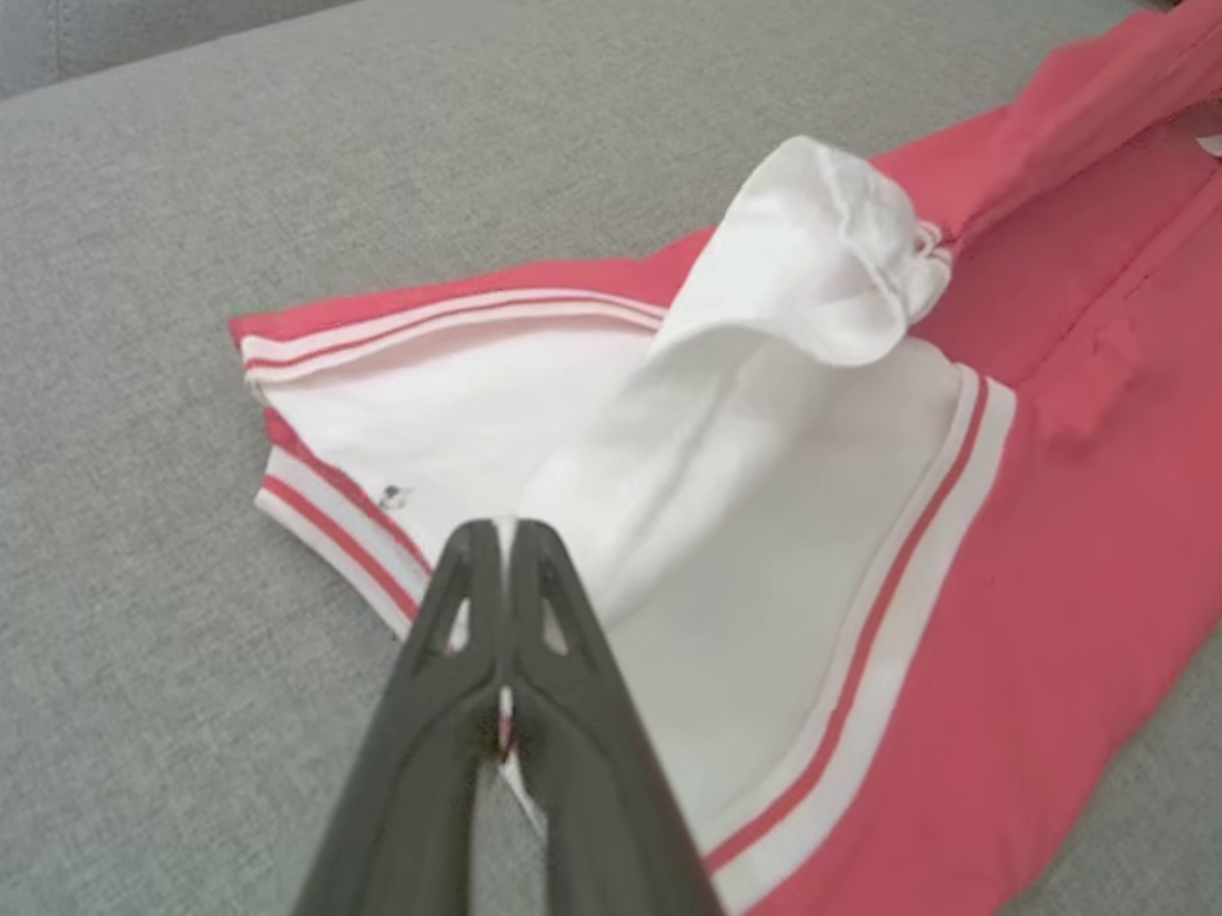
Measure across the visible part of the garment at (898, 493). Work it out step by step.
Actual span ≈ 15.7 cm
Edge pixels: (778, 150), (1032, 876)
Span in pixels = √((1032 - 778)² + (876 - 150)²) = 769 px
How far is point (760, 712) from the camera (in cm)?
17.6
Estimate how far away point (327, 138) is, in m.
0.266
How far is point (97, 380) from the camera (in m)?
0.206
